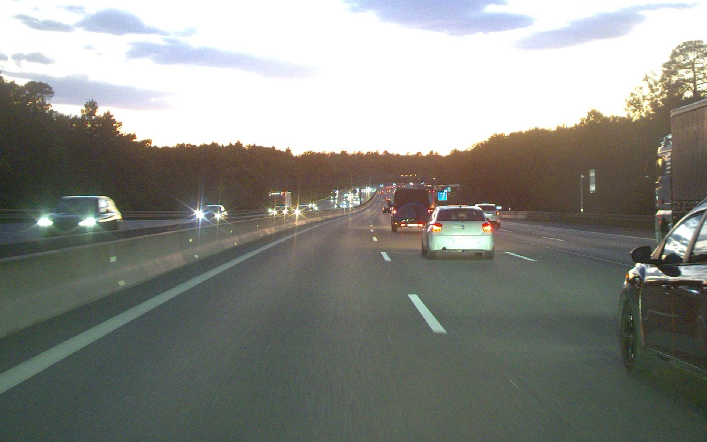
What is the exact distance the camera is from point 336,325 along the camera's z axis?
16.0 metres

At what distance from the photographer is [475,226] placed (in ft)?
103

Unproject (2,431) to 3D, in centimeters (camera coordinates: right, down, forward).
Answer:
(-234, 143, 845)

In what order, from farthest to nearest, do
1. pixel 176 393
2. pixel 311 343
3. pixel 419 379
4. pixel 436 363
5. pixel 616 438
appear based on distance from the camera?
pixel 311 343 > pixel 436 363 > pixel 419 379 > pixel 176 393 > pixel 616 438

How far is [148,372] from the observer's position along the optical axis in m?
11.4

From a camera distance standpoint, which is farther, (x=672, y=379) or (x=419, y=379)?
(x=419, y=379)

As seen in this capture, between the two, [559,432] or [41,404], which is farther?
[41,404]

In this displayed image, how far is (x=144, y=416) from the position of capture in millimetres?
9038

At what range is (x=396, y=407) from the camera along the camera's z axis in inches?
379

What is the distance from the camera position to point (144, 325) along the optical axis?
51.2 feet

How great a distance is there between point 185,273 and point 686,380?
59.2ft

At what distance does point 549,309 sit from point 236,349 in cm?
652

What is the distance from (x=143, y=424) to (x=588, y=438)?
9.95 ft

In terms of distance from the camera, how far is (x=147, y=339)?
14.1 meters

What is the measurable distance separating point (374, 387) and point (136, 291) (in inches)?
446

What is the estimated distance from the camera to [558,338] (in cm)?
1458

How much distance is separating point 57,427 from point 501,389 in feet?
12.6

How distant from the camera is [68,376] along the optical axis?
11211 millimetres

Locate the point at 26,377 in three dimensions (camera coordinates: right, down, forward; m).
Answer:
(-2.84, 1.40, 11.01)

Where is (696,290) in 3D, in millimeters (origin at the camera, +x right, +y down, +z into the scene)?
(2586, 548, 9447)

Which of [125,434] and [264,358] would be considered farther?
[264,358]

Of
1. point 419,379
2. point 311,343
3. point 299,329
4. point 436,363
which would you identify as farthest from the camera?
point 299,329

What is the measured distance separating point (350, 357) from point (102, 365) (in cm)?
243
